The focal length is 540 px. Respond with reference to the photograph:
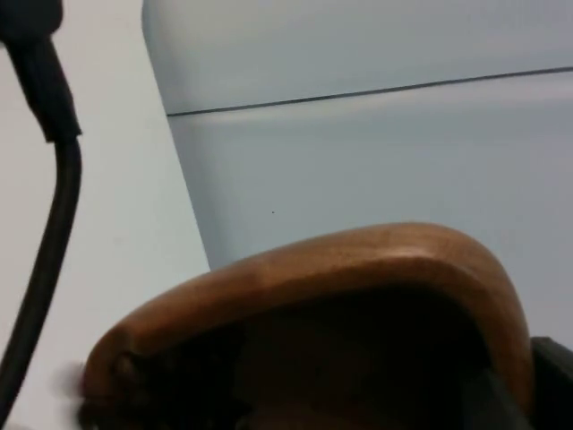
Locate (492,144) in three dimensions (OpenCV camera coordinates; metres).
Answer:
(0.189, -0.078, 0.500)

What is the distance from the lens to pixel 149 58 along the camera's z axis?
539mm

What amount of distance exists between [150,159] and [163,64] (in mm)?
102

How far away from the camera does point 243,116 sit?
21.48 inches

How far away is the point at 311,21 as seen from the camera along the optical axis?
1.610 feet

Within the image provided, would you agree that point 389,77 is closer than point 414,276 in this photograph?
No

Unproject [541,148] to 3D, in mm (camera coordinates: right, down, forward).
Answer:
(227, -73, 490)

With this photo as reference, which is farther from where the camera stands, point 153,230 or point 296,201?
point 296,201

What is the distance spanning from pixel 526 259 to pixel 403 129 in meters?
0.176

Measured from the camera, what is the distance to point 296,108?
20.82 inches

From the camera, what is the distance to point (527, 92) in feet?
1.563

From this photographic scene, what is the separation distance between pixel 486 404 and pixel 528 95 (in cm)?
45.1

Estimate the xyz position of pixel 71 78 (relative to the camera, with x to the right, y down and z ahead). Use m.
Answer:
(-0.170, -0.121, 0.436)

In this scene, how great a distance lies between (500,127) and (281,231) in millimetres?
239

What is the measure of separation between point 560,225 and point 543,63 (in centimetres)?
15.0

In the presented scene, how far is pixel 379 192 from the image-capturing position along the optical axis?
544mm

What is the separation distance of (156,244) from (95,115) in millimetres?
133

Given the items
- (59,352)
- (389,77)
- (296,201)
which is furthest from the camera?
(296,201)

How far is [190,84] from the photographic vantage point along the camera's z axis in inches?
21.59

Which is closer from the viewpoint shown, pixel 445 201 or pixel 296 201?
pixel 445 201

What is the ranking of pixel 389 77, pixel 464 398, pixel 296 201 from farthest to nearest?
pixel 296 201, pixel 389 77, pixel 464 398

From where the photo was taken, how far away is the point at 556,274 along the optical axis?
1.746ft

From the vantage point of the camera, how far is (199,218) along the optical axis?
0.615 m
